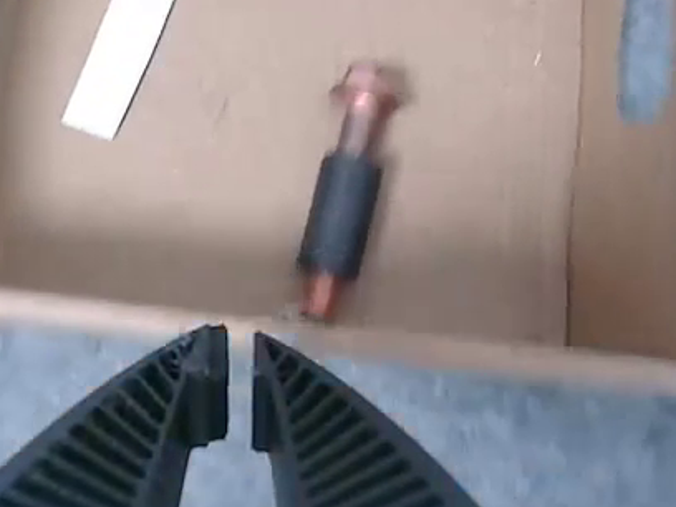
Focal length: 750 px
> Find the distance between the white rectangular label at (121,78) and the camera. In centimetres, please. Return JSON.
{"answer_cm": 22.5}
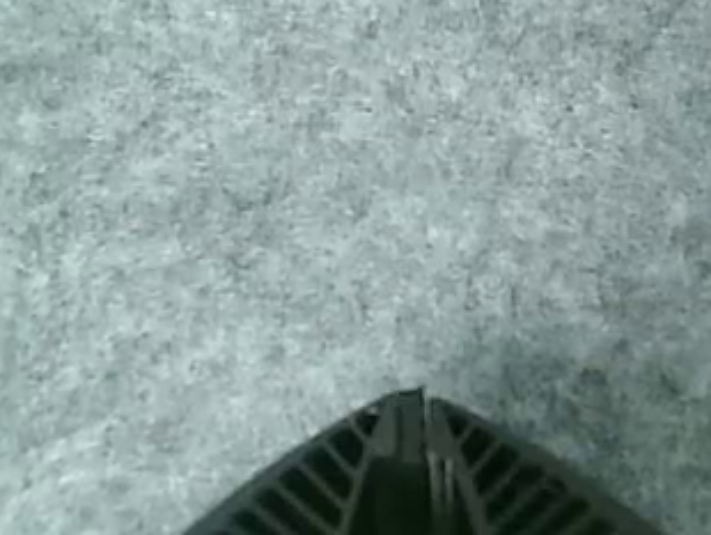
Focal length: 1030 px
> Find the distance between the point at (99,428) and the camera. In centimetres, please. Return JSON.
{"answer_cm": 16.3}
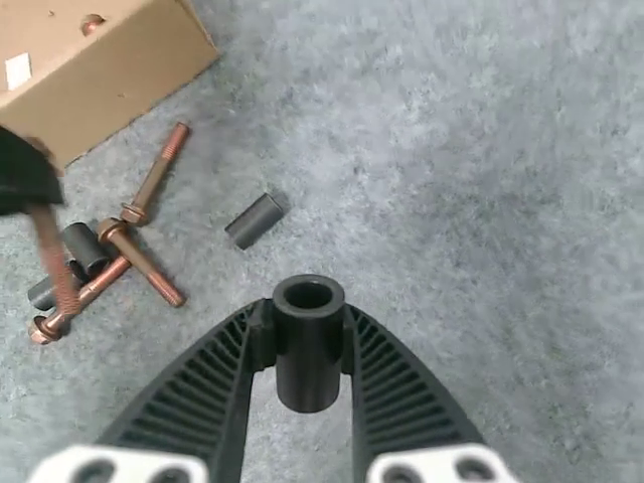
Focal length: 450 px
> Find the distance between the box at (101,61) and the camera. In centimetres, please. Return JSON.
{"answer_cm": 26.4}
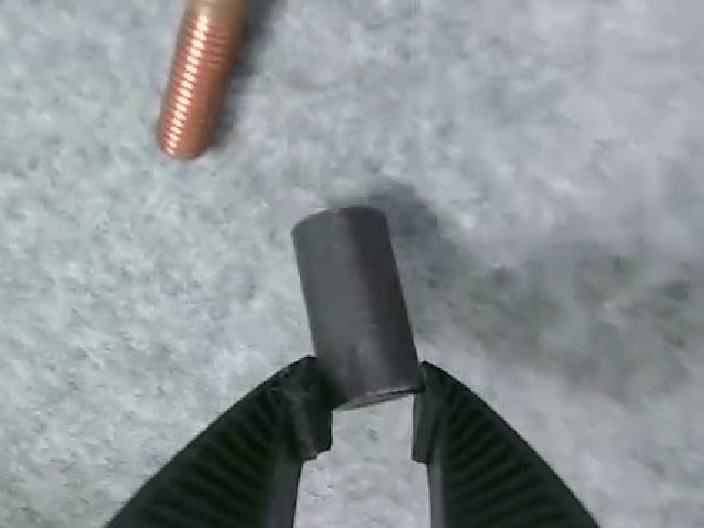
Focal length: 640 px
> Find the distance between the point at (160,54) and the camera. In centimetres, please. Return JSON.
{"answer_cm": 12.1}
